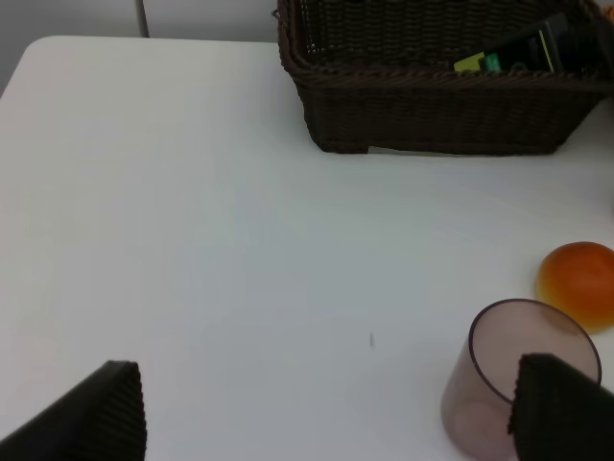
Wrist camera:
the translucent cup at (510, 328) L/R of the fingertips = right
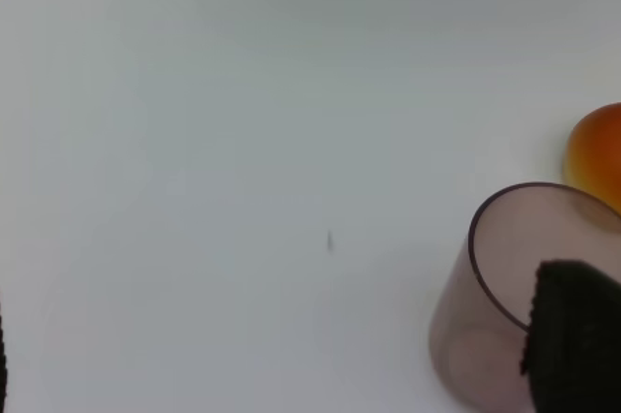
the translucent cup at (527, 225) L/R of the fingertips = right
